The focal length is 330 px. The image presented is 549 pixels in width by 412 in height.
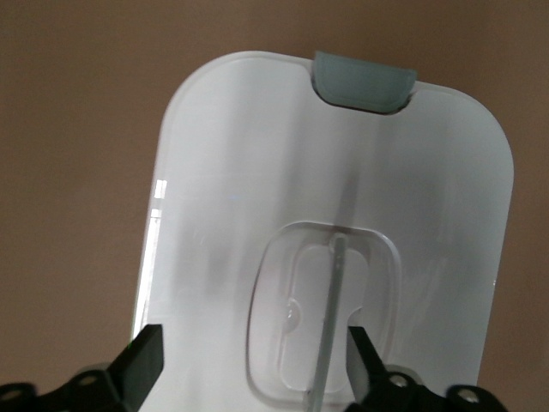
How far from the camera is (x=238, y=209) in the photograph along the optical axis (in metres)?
0.21

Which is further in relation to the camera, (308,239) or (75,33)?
(75,33)

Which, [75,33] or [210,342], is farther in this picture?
[75,33]

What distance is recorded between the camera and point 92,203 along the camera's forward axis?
0.34m

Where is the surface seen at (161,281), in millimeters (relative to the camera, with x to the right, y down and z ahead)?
(-73, 45, 209)

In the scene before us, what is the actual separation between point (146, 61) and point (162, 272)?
0.785 ft

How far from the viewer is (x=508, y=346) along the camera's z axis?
0.40m

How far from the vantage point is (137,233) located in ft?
1.15

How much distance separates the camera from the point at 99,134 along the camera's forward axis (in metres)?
0.34

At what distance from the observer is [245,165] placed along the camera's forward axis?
209mm

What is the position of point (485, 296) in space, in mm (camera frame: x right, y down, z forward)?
(146, 61, 230)

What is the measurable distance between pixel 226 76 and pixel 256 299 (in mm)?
142

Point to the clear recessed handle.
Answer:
(292, 292)

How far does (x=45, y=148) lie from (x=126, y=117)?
89 mm

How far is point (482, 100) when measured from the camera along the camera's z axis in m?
0.37

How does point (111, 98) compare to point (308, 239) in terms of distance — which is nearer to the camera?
point (308, 239)

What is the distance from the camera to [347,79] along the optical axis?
0.21 meters

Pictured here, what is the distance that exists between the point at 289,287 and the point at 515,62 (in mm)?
366
